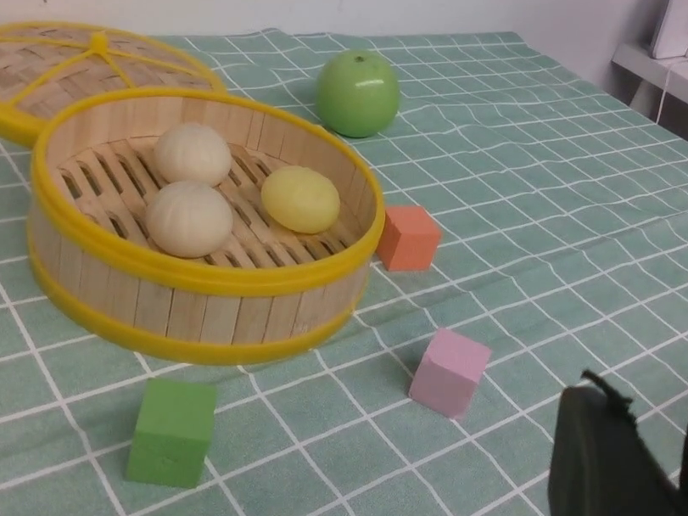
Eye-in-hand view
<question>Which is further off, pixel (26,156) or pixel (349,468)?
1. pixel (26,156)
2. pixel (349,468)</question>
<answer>1</answer>
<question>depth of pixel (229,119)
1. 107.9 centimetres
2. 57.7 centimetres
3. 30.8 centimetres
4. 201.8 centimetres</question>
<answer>2</answer>
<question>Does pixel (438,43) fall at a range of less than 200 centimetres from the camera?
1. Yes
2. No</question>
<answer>1</answer>
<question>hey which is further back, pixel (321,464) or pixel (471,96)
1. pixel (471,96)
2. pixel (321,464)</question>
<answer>1</answer>
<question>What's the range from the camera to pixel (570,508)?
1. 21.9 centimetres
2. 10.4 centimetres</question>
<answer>2</answer>
